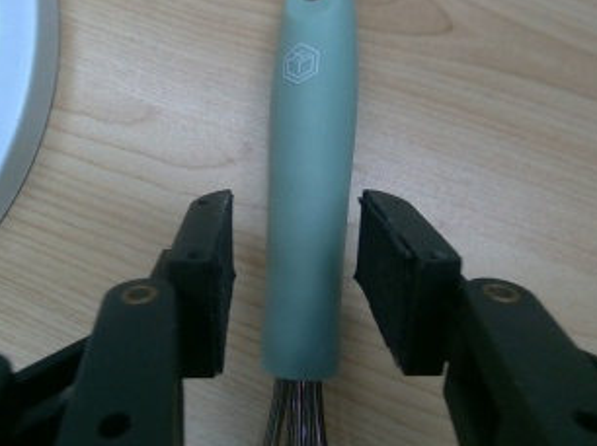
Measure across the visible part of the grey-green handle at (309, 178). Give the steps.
Real span ≈ 1.9 cm
Endpoints: (267, 177), (349, 180)
Span in pixels = √((349 − 267)² + (180 − 177)²) = 82 px
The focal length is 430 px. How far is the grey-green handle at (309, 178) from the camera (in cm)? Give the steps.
Depth = focal length × real span ÷ span in pixels = 430 × 1.9 ÷ 82 = 10.0 cm
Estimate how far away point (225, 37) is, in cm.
13.9
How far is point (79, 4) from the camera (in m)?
0.140
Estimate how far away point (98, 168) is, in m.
0.137
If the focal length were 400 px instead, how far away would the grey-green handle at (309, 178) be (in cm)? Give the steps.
Depth = focal length × real span ÷ span in pixels = 400 × 1.9 ÷ 82 = 9.3 cm
